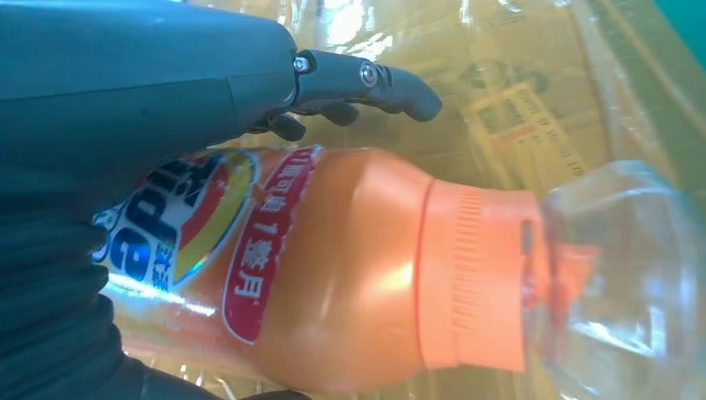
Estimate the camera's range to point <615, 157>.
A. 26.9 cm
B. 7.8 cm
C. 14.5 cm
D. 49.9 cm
C
